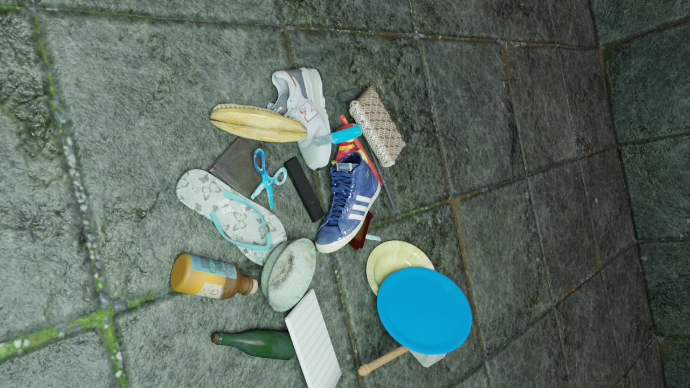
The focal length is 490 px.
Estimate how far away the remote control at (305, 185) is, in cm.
110.0
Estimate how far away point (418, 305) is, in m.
1.137
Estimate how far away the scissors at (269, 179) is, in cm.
101.2
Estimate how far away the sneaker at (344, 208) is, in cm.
109.2
